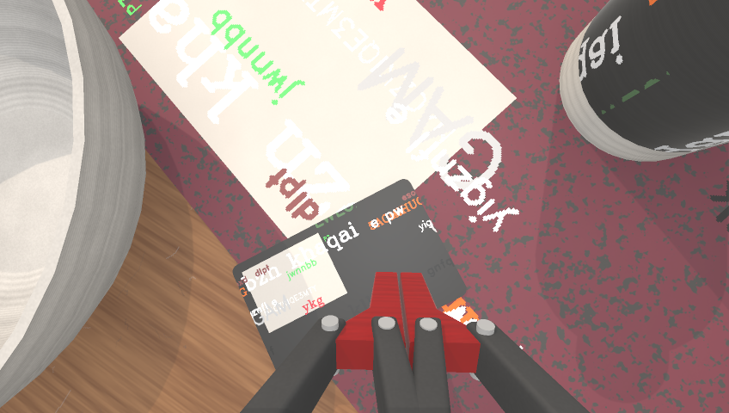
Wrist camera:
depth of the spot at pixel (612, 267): 13.4 centimetres
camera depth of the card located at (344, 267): 14.2 centimetres
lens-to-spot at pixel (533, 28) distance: 14.5 centimetres
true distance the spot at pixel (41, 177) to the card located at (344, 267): 14.5 centimetres
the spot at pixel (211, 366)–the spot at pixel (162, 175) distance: 8.9 centimetres
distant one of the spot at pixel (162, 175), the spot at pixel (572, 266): The spot at pixel (162, 175)
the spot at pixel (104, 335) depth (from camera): 15.2 centimetres
